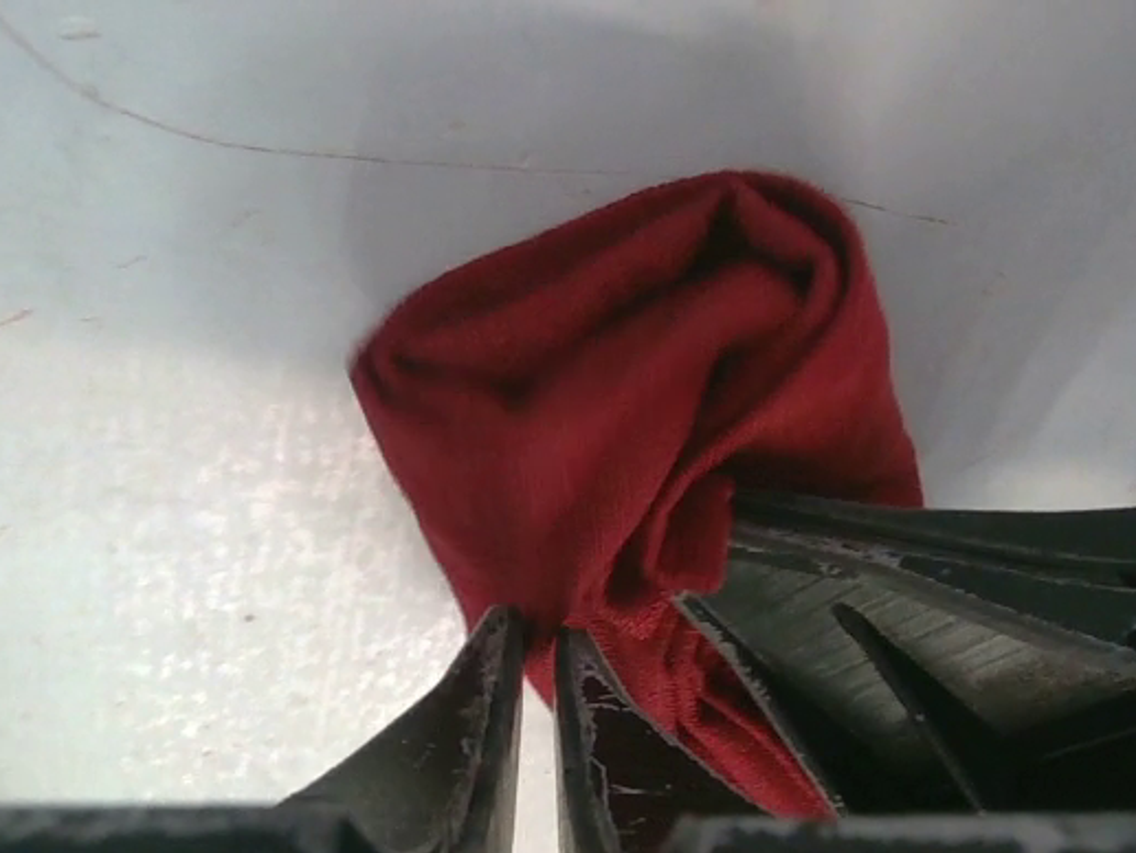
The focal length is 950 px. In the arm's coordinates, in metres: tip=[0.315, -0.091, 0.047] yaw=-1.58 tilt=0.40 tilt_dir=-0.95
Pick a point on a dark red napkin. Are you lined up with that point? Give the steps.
Dark red napkin: pixel (636, 368)
Spot straight below the gripper: (472, 508)
Offset right in the image ≈ 0.021 m
Offset up in the image ≈ 0.037 m
Image right, in the arm's axes = (cos(yaw), sin(yaw)) = (cos(-1.58), sin(-1.58)) = (-0.009, -1.000)
Image up, in the arm's axes = (-sin(yaw), cos(yaw)) = (1.000, -0.009)
Move = offset right * image right + offset up * image up = 0.021 * (-0.009, -1.000) + 0.037 * (1.000, -0.009) = (0.037, -0.021) m
Goal = tip + move = (0.315, -0.091) + (0.037, -0.021) = (0.352, -0.112) m
Distance to move = sqrt(0.037^2 + (-0.021)^2) = 0.043 m
Lined up (within 0.02 m)? 0.043 >= 0.02, so no
